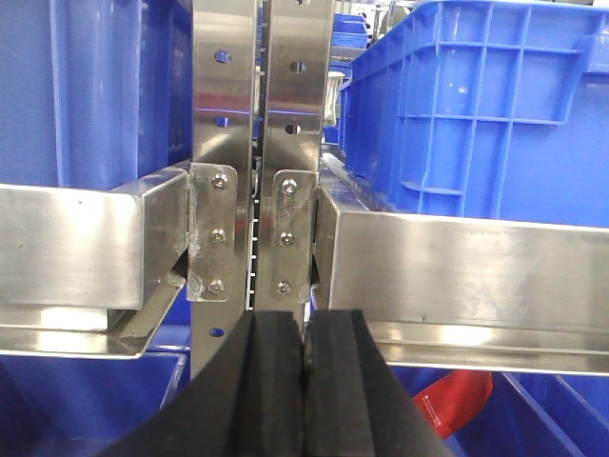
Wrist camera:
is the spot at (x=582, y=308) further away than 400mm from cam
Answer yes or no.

No.

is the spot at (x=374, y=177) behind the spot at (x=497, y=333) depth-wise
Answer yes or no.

Yes.

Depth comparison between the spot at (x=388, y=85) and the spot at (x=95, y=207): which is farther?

The spot at (x=388, y=85).

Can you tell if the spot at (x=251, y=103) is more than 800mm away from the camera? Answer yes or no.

No.

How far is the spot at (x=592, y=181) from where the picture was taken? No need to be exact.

349mm.

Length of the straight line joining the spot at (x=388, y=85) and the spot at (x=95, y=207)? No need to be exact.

295mm.

